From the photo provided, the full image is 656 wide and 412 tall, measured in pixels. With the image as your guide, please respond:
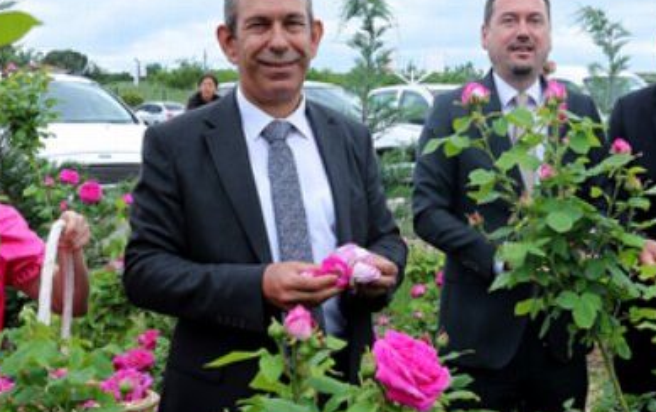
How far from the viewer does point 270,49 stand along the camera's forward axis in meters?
2.59

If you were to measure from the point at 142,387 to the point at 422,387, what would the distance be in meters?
1.86

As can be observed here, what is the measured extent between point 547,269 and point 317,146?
75 cm

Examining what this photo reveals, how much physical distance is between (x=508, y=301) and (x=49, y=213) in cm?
270

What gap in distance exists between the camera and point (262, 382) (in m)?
1.45

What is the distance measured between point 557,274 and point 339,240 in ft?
2.08

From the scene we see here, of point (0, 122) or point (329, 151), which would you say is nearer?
point (329, 151)

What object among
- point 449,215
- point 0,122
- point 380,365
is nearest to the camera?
point 380,365

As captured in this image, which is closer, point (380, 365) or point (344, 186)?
point (380, 365)

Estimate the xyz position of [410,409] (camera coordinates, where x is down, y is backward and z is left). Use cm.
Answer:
(25, -126, -10)

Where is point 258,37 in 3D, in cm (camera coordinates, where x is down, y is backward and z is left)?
(-42, -258, 17)

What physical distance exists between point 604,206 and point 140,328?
2971 millimetres

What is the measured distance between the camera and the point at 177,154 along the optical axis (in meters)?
2.57

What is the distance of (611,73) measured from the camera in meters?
4.31

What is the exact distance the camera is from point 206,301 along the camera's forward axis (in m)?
2.39

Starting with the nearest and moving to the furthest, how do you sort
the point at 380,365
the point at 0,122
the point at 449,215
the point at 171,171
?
the point at 380,365 < the point at 171,171 < the point at 449,215 < the point at 0,122

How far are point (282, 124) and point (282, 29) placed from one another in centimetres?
24

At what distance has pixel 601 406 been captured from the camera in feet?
9.02

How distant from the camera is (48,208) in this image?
5.18 metres

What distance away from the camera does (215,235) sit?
2531 millimetres

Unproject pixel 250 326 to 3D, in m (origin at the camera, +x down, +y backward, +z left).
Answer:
(0.28, -2.37, 0.18)

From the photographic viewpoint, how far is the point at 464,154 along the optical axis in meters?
3.41

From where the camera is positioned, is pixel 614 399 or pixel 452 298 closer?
pixel 614 399
